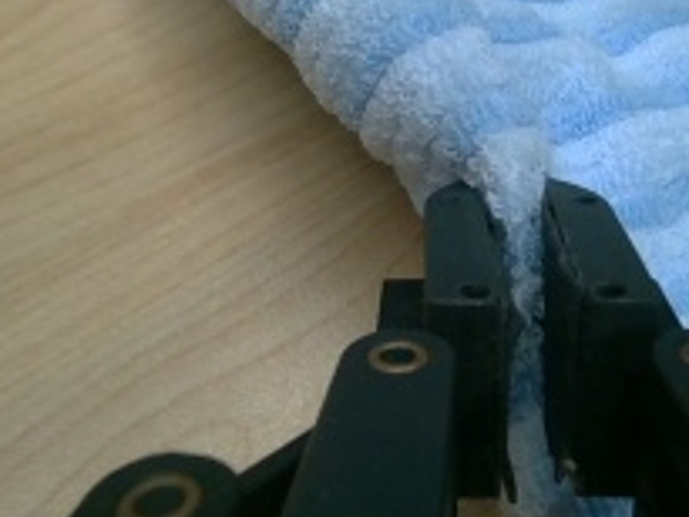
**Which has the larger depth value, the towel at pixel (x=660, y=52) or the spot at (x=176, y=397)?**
the towel at pixel (x=660, y=52)

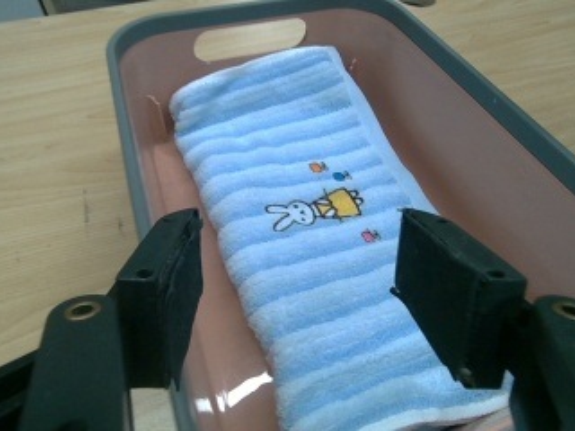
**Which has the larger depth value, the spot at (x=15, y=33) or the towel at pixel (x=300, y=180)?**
the spot at (x=15, y=33)

